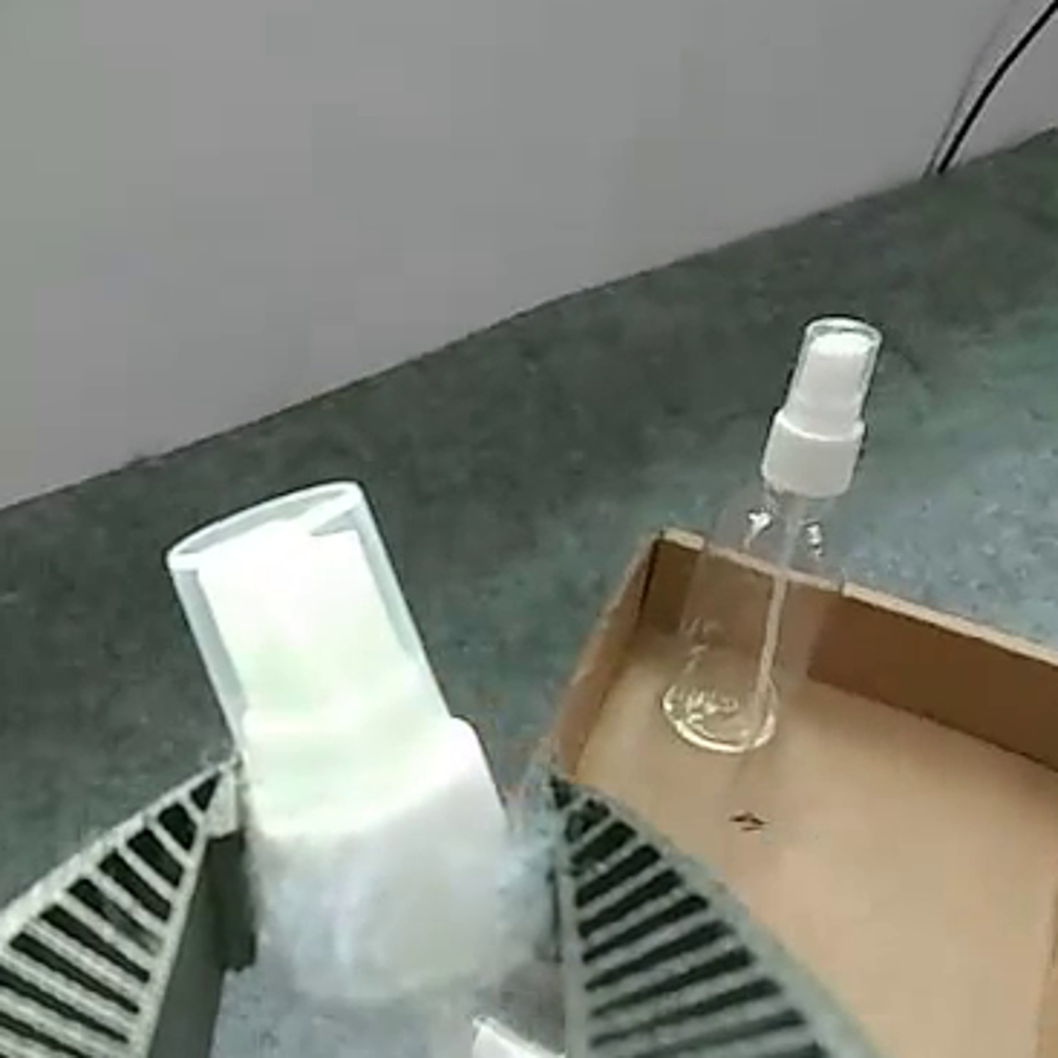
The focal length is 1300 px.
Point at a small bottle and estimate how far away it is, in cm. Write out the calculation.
Pixel: (765, 583)
Edges: (725, 512), (829, 554)
Apparent size = √((829 - 725)² + (554 - 512)²) = 112 px
Physical size ≈ 3.0 cm
Depth = focal length × physical size / apparent size = 1300 × 3.0 / 112 = 34.8 cm
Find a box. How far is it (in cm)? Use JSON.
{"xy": [923, 831], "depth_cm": 39.7}
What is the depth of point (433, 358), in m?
0.53
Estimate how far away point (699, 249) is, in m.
0.58
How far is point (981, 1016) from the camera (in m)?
0.36
